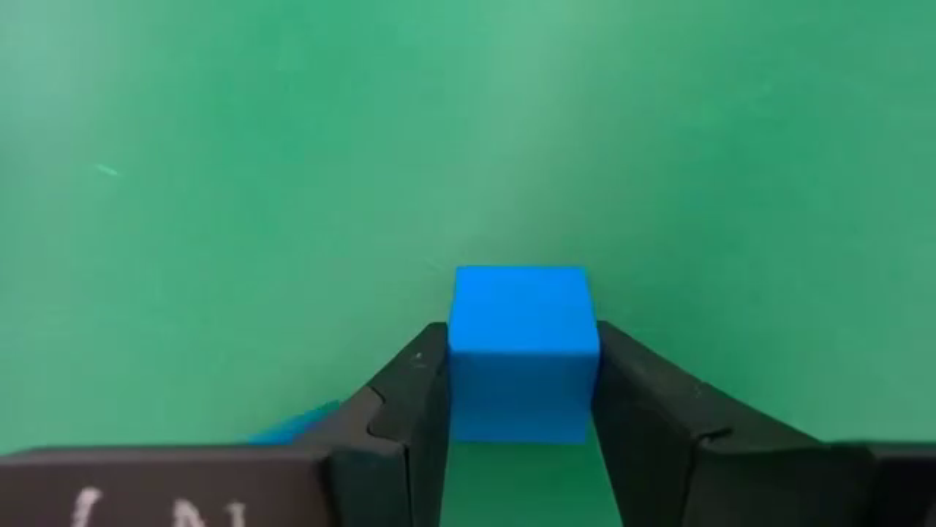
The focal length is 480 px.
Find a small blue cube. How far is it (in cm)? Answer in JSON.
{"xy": [524, 352], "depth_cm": 9.1}
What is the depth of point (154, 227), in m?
0.124
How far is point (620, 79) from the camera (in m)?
0.125
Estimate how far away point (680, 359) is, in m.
0.112
